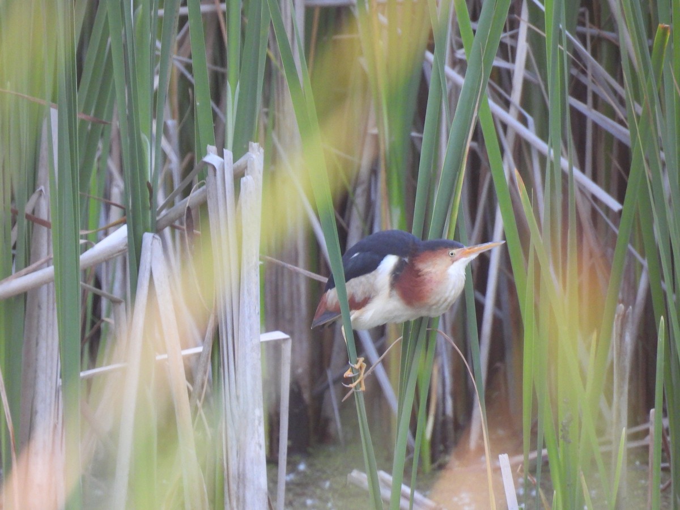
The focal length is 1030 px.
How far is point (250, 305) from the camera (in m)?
0.886
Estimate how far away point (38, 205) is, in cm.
99.8
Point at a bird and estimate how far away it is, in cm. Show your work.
Pixel: (397, 281)
Edges: (313, 319), (503, 241)
Apparent size = sqrt((503 - 313)**2 + (319 - 241)**2) = 205 px
True size ~ 21.0 cm
Distance = focal length * true size / apparent size = 1030 * 21.0 / 205 = 105.5 cm
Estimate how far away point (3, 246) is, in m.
0.923
